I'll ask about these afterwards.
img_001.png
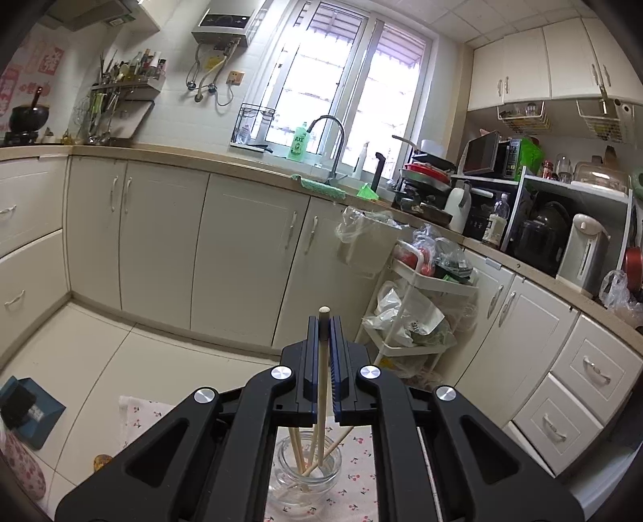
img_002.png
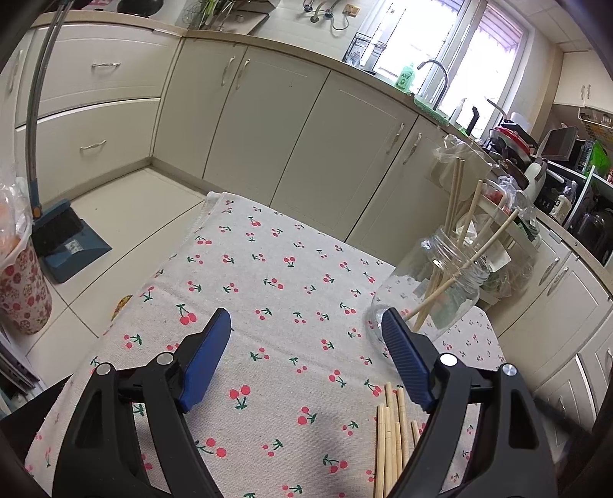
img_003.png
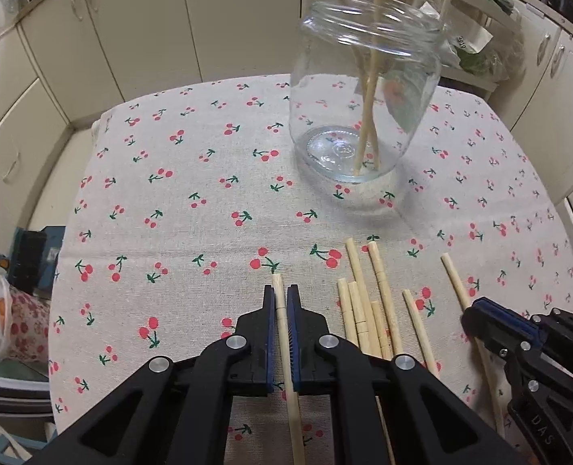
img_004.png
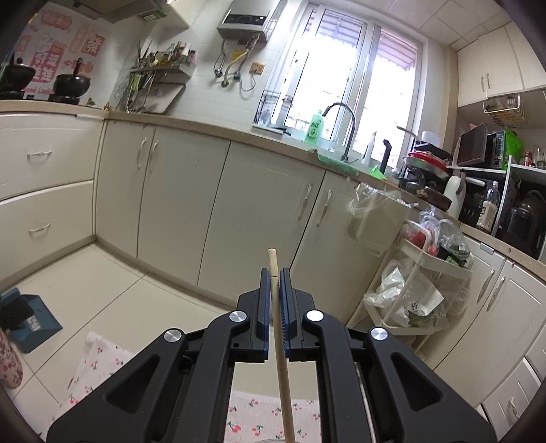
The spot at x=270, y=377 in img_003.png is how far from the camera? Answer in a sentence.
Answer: It's 69 millimeters away.
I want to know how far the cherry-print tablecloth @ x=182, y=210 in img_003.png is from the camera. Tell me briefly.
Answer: 154 millimeters, roughly.
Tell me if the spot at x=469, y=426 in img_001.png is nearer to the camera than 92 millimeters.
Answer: Yep.
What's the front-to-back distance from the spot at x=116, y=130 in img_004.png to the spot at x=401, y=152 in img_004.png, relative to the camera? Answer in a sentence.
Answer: That's about 497 millimeters.
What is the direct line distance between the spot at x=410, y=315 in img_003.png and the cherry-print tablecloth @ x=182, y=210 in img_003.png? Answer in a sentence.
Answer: They're about 157 millimeters apart.
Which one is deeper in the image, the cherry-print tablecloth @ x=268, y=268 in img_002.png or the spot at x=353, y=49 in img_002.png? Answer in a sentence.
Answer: The more distant is the spot at x=353, y=49 in img_002.png.
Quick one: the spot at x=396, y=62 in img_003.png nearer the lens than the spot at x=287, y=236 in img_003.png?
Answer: Yep.
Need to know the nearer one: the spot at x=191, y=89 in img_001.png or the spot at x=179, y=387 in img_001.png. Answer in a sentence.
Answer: It looks like the spot at x=179, y=387 in img_001.png is nearer.
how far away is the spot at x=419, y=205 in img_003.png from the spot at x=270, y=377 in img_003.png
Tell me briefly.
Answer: Straight line: 154 millimeters.
